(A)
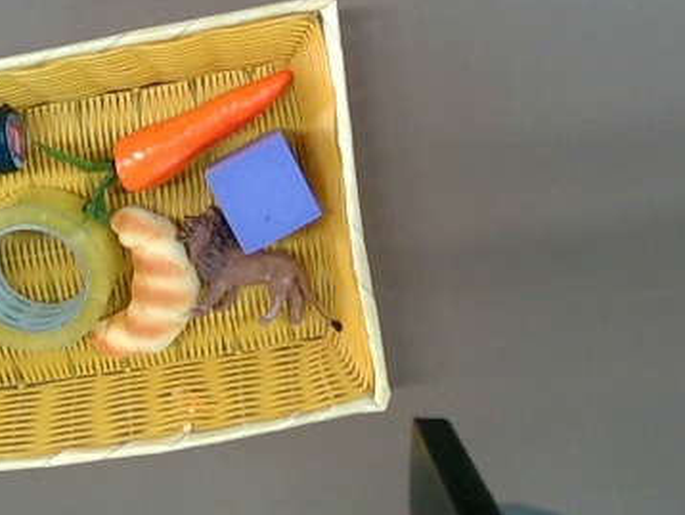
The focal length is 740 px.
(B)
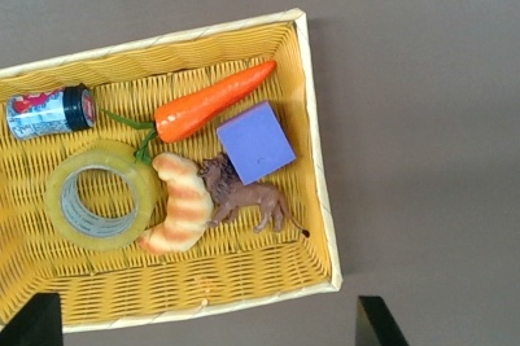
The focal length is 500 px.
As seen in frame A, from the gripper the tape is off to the left.
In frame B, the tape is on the left.
